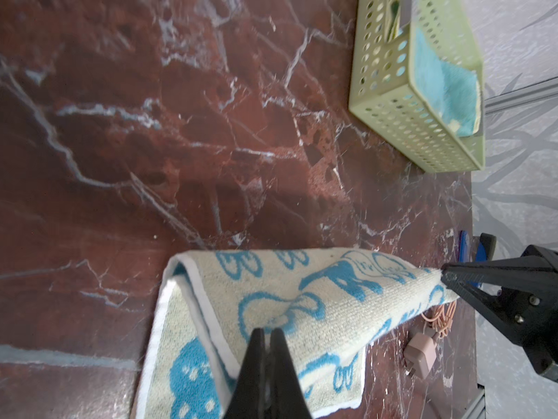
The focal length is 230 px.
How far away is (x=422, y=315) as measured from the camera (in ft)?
1.382

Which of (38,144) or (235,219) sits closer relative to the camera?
(38,144)

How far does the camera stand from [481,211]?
0.704 meters

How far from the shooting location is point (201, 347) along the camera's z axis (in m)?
0.174

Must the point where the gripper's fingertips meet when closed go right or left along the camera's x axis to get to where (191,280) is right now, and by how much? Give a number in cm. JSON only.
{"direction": "left", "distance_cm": 4.6}

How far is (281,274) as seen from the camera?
0.169 meters

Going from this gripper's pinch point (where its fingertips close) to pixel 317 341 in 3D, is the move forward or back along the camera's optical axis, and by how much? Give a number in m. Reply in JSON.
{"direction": "forward", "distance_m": 0.026}

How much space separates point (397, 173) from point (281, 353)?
38.7 centimetres

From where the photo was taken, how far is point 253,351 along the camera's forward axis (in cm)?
7.9

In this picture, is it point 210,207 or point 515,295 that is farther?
point 515,295

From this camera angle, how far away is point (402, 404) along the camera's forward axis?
1.223 ft

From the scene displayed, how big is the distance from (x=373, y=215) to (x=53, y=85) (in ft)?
1.141

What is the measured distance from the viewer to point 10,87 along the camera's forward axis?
0.389 feet

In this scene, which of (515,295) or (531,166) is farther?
(531,166)

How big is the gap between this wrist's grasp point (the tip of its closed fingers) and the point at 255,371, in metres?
0.025

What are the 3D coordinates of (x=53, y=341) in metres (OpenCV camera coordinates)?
(-0.125, 0.068, 0.125)

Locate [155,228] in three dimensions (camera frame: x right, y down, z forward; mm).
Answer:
(-87, 12, 160)

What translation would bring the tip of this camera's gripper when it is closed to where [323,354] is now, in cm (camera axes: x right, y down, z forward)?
(2.6, 1.7, 2.4)

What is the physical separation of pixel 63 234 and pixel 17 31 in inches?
4.13

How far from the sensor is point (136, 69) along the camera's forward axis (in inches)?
6.17

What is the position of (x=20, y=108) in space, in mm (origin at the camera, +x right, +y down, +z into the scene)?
(-140, -51, 120)

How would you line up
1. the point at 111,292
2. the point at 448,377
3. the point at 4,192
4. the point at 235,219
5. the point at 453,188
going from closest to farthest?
1. the point at 4,192
2. the point at 111,292
3. the point at 235,219
4. the point at 448,377
5. the point at 453,188

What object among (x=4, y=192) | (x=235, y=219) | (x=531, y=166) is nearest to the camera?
(x=4, y=192)

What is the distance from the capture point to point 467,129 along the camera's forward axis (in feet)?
1.390

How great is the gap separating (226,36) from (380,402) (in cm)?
45.3

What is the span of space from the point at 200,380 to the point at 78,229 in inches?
5.04

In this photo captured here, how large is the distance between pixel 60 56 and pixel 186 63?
76 mm
